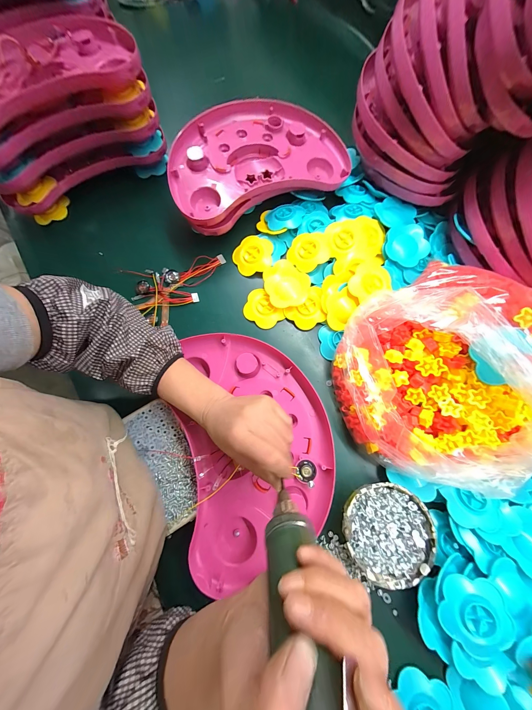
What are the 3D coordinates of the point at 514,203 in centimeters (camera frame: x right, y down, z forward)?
(37.1, -22.6, 34.8)

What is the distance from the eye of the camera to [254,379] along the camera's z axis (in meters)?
0.367

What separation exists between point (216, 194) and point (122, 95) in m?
0.222

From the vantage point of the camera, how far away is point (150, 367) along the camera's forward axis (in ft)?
0.963

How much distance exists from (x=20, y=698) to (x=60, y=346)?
253mm

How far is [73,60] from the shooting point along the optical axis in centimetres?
41.6

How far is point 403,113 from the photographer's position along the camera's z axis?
37.8cm

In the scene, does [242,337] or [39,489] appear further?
[242,337]

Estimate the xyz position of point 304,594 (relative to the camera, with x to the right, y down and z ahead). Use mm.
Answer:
(22, 138, 135)

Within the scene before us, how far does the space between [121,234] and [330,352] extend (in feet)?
1.866

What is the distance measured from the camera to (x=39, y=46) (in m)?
0.384

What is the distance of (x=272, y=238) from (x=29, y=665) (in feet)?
1.789

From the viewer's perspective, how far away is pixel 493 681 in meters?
0.271

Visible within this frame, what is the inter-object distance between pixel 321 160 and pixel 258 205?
148 mm

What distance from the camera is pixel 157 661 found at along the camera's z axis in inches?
8.13

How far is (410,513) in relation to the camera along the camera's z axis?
31.7 cm

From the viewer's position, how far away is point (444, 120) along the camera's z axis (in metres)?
0.345

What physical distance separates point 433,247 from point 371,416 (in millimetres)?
353

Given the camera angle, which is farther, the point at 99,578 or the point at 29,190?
the point at 29,190

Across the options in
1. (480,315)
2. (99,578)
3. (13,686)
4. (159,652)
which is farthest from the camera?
(480,315)

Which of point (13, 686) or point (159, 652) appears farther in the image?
point (159, 652)

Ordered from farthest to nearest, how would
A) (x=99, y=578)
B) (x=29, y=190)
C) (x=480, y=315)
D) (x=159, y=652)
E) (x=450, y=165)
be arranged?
(x=29, y=190), (x=450, y=165), (x=480, y=315), (x=159, y=652), (x=99, y=578)

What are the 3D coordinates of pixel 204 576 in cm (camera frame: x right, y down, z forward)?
(-7.7, 27.5, 29.0)
